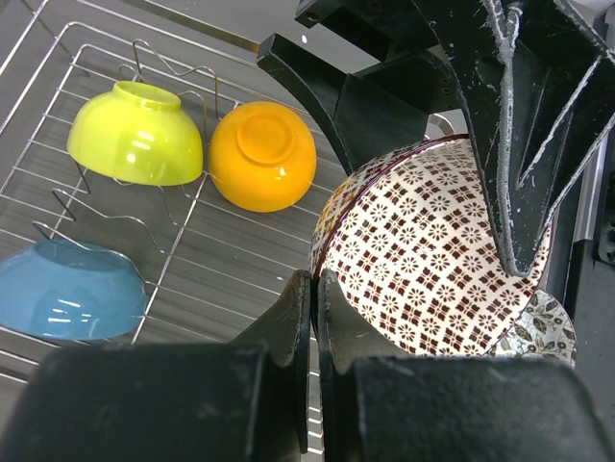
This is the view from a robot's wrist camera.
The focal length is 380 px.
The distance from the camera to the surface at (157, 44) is 17 inches.
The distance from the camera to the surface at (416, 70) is 7 inches.
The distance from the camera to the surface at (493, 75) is 4 inches.
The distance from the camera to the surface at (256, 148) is 13 inches.
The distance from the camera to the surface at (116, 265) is 12 inches.
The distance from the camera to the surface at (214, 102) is 17 inches.
